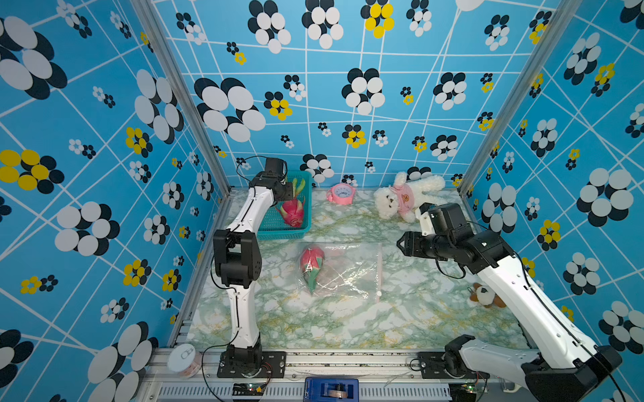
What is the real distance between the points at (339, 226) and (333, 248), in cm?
14.1
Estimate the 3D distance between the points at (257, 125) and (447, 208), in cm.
80.4
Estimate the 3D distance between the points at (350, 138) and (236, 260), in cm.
72.1
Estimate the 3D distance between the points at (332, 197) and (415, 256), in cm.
60.9
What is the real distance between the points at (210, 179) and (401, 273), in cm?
93.0
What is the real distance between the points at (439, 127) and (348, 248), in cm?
61.6
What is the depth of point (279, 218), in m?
1.035
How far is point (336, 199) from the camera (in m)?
1.161
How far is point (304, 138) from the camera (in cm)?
106.2
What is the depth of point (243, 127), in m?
1.012
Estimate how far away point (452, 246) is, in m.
0.510
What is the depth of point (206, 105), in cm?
93.6
